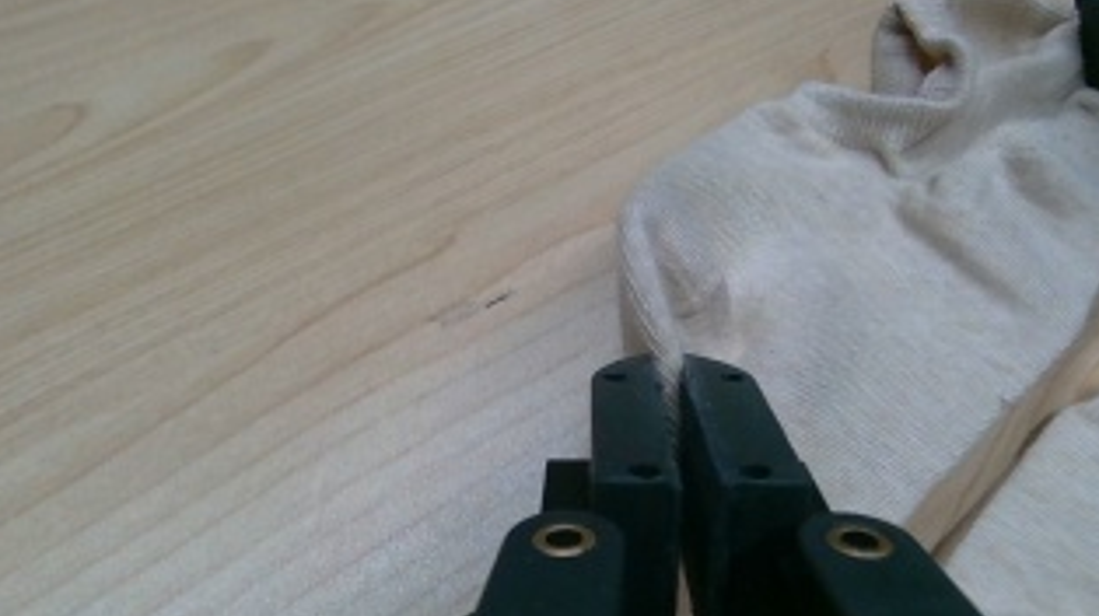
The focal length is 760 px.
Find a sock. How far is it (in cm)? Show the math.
Pixel: (873, 243)
Edges: (774, 102), (1046, 365)
Span in pixels = √((1046 - 774)² + (365 - 102)²) = 378 px
Physical span ≈ 8.1 cm
Distance = focal length × physical span / span in pixels = 760 × 8.1 / 378 = 16.3 cm
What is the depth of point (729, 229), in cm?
15.3
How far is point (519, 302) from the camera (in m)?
0.168
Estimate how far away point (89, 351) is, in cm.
15.2
